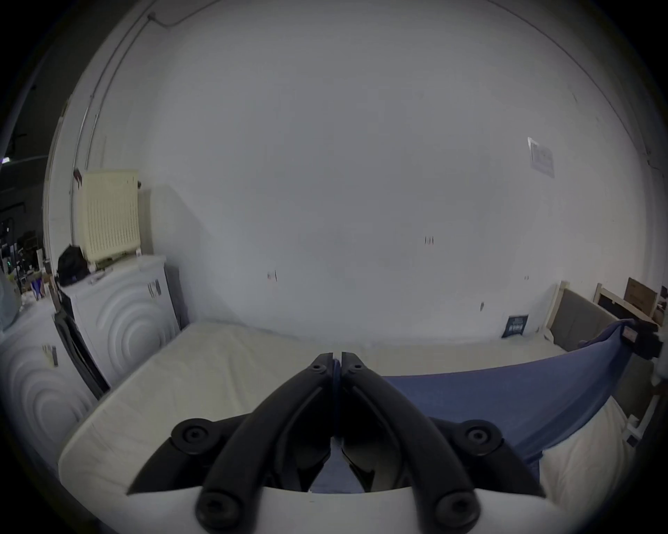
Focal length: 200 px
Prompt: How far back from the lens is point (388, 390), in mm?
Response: About 69 mm.

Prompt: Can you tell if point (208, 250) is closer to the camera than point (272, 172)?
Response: No.

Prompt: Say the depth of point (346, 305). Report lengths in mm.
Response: About 830 mm.

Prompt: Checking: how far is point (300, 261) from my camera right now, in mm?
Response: About 806 mm.

